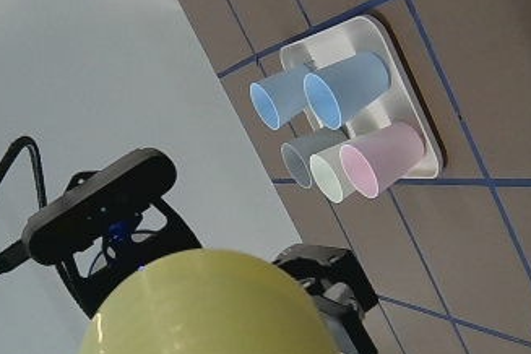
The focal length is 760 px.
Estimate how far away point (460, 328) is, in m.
1.13
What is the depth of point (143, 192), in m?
0.40
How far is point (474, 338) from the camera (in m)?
1.11
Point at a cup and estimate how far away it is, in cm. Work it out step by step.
Pixel: (340, 90)
Endpoints: (313, 108), (381, 62)
Apparent span = sqrt((381 - 313)^2 + (108 - 62)^2) = 82 px
True span: about 9.8 cm
Distance from the camera = focal length * true span / apparent span = 760 * 9.8 / 82 = 90.8 cm
